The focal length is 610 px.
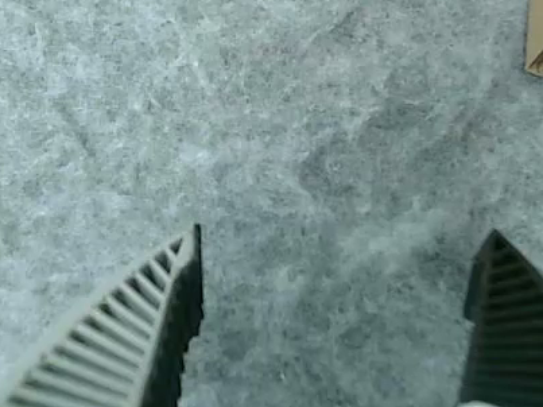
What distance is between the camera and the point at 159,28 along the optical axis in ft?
0.57

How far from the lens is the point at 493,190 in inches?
6.33

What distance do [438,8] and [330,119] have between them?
0.155ft

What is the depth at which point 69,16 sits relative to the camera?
177mm

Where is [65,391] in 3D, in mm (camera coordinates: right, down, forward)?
(-30, 27, 90)

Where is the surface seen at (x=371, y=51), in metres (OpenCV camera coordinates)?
(0.029, -0.043, 0.171)

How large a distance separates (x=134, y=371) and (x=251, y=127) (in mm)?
88

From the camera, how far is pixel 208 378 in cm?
15.2

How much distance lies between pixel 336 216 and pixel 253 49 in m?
0.05

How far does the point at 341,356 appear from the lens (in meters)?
0.15

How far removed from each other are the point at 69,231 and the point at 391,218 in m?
0.09

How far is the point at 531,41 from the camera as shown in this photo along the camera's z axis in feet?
0.55

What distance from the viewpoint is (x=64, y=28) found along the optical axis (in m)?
0.18

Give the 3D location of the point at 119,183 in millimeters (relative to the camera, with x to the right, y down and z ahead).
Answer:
(-41, -5, 164)

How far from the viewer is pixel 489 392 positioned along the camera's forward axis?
0.308 ft

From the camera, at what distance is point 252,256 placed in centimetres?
15.8

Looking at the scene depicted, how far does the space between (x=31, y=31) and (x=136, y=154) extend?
1.99 inches

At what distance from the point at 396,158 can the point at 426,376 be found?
2.20 inches
